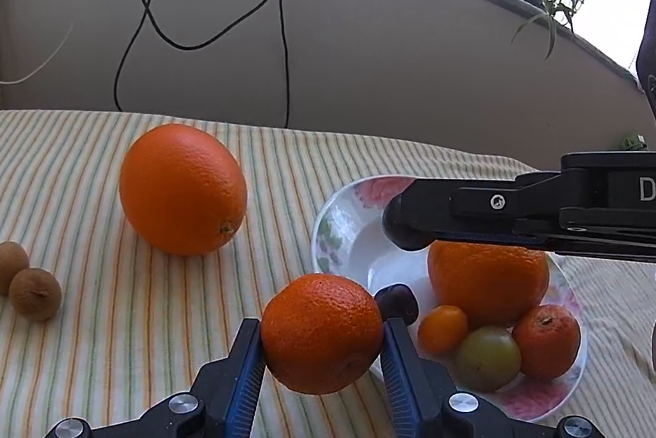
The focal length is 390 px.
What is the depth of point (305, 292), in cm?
11.0
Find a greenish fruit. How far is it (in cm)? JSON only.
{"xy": [488, 357], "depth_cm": 16.2}
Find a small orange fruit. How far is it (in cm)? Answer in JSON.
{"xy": [443, 329], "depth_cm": 17.7}
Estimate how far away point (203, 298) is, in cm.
18.6
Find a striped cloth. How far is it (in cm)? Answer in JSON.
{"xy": [14, 379], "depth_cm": 12.1}
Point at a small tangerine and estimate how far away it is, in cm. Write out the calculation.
Position in the image: (322, 332)
Edge pixels: (263, 345), (382, 321)
Size in pixels = sqrt((382 - 263)**2 + (345 - 321)**2) = 121 px
Real size ~ 3.5 cm
Distance from the camera = focal length * real size / size in pixels = 390 * 3.5 / 121 = 11.3 cm
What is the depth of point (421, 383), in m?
0.085
